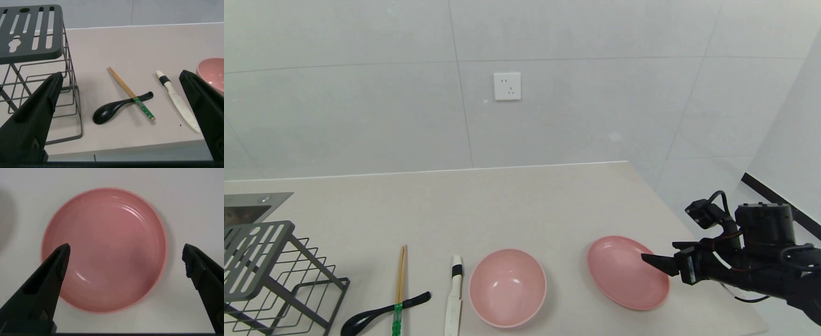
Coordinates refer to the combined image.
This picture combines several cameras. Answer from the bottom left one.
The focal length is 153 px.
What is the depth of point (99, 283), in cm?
21.4
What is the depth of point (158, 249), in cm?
19.9
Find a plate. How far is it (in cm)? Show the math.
Location: (103, 250)
Edges: (76, 195), (134, 303)
Apparent size = sqrt((134 - 76)^2 + (303 - 195)^2) = 123 px
Physical size: about 17.2 cm
Depth = focal length * physical size / apparent size = 153 * 17.2 / 123 = 21.4 cm
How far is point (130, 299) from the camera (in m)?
0.195
